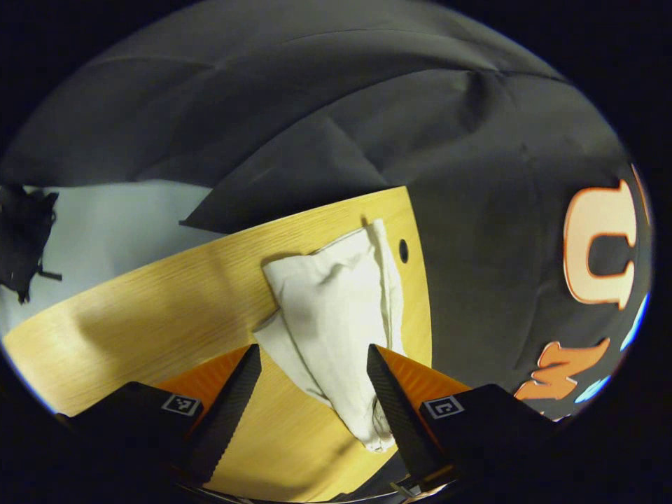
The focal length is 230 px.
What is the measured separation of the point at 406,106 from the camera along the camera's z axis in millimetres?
344

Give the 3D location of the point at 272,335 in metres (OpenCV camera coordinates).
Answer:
(-0.055, 0.084, 0.179)

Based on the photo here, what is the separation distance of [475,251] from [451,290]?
0.429ft

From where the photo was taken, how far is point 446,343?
533 mm

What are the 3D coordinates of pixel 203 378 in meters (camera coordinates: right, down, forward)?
(-0.065, 0.073, 0.081)

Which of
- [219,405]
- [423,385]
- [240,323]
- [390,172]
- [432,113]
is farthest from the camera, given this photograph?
[390,172]

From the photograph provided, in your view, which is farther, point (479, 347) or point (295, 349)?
point (479, 347)

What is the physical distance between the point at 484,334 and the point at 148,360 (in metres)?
0.627

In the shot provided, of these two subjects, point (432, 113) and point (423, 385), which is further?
point (432, 113)

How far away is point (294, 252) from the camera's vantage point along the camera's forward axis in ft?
0.709

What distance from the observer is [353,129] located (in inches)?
16.73

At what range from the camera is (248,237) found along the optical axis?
7.04 inches

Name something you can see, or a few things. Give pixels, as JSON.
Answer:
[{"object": "trousers", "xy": [337, 314]}, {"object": "desk", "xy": [148, 314]}]

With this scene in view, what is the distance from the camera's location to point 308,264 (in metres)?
0.214

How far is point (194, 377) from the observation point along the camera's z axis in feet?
0.261

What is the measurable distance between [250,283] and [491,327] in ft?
1.769

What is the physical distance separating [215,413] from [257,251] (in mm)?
151

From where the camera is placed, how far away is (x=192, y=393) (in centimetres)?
6.5
